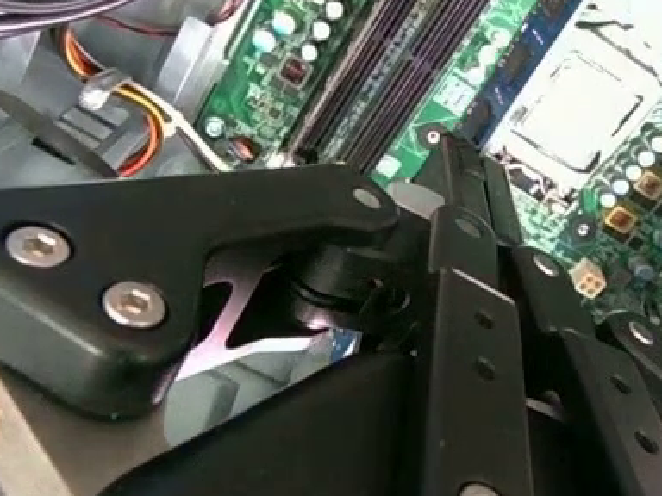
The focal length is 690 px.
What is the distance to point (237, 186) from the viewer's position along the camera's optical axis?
10.5cm

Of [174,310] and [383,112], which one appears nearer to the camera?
[174,310]

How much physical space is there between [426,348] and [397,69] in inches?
7.05

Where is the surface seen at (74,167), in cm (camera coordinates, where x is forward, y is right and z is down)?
(21.3, -7.6, -2.4)

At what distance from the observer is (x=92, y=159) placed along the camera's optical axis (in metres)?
0.216

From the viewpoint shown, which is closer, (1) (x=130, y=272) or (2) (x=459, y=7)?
(1) (x=130, y=272)

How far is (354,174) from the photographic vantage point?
0.123 metres

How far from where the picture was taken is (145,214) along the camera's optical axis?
0.091 m

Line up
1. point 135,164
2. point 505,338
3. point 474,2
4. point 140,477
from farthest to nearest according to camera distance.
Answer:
point 135,164 > point 474,2 > point 505,338 > point 140,477

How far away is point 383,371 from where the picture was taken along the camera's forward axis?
87 mm

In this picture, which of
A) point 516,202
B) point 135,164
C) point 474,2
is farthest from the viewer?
point 516,202

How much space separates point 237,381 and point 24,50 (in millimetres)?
183

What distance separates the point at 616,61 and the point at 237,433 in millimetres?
215

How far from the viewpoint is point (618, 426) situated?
0.083 meters

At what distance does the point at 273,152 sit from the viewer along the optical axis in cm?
27.7

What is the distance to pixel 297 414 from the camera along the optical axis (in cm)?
7.7

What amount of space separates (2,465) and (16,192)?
0.102 feet

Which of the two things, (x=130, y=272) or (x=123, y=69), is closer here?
(x=130, y=272)

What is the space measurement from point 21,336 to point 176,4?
221 millimetres

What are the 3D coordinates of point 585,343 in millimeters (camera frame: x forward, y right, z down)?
(100, 38, 14)

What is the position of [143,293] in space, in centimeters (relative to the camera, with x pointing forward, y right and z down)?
(8.0, -2.1, 0.5)

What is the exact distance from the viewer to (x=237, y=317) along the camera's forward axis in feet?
0.350
